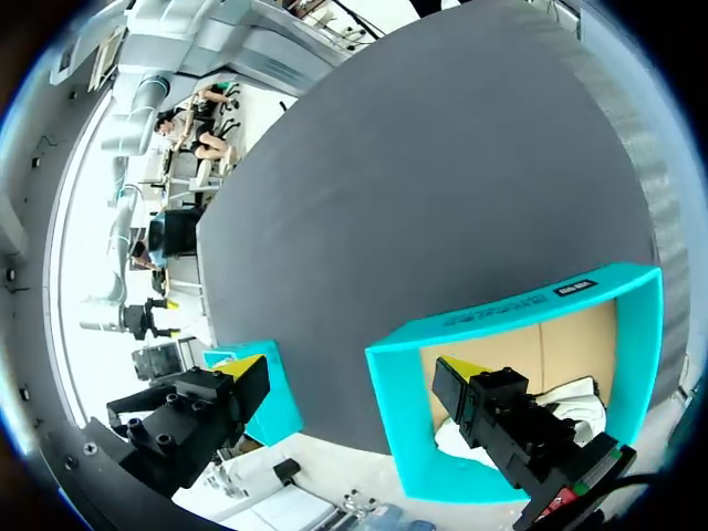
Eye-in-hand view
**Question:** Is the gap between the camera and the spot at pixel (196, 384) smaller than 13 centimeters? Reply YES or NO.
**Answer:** YES

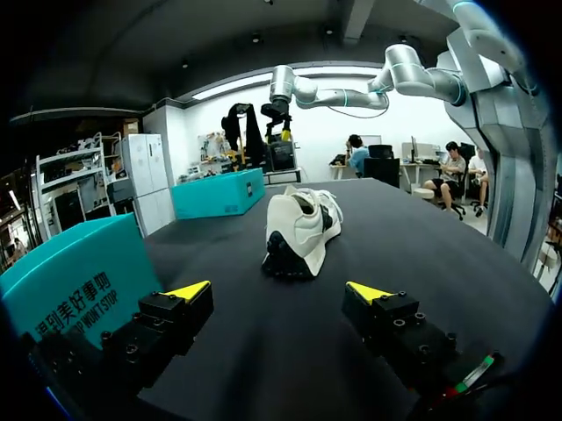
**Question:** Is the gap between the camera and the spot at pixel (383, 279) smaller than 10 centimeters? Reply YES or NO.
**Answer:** NO

